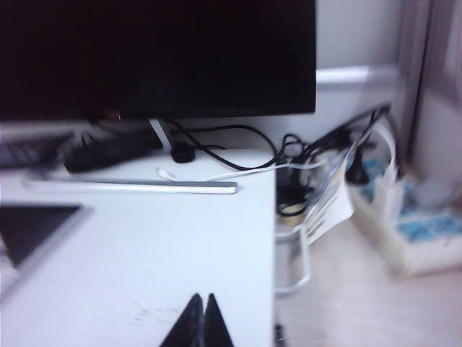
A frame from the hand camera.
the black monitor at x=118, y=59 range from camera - 41.6 centimeters
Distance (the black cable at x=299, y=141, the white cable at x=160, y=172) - 25.9 centimeters
